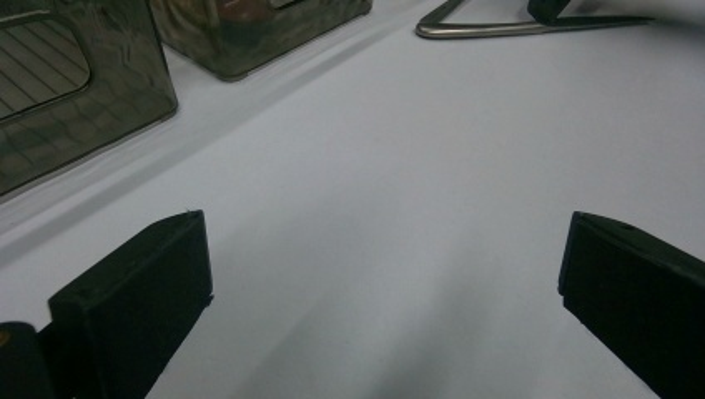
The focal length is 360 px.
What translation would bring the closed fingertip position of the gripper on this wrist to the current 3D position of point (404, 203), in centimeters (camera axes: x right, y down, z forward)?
(1.5, -0.4, 5.8)

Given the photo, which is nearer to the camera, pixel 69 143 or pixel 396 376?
pixel 396 376

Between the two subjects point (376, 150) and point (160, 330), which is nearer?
point (160, 330)

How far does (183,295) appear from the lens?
75mm

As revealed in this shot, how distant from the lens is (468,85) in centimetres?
23.8

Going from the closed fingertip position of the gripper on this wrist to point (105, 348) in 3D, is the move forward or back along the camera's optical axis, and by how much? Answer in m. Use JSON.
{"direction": "back", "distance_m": 0.058}

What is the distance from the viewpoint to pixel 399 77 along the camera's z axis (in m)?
0.24

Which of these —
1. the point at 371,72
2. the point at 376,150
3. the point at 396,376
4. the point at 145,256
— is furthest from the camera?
the point at 371,72

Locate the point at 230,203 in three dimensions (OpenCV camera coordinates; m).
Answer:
(-0.054, 0.002, 0.161)

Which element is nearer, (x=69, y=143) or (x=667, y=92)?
(x=69, y=143)

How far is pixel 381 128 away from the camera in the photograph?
202 millimetres

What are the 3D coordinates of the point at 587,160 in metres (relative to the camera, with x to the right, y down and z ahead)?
(0.134, -0.022, 0.202)

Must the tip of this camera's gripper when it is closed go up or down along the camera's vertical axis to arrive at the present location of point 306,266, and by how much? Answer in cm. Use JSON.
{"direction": "down", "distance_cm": 2.1}

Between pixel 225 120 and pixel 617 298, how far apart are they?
185 mm

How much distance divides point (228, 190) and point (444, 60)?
180 millimetres

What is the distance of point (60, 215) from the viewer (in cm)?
15.0

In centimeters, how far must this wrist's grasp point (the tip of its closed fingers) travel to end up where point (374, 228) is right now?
4.7

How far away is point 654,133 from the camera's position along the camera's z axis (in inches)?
8.82

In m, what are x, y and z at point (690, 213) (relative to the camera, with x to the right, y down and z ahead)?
(0.175, 0.008, 0.183)

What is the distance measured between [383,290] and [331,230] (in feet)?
0.11

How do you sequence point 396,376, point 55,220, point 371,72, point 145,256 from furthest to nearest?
point 371,72
point 55,220
point 396,376
point 145,256

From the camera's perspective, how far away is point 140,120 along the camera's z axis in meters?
0.18

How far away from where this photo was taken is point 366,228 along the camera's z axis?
0.16 m

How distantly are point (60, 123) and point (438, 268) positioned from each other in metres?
0.17

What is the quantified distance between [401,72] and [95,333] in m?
0.23

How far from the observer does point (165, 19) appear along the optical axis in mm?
212

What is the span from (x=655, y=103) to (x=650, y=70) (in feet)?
0.16
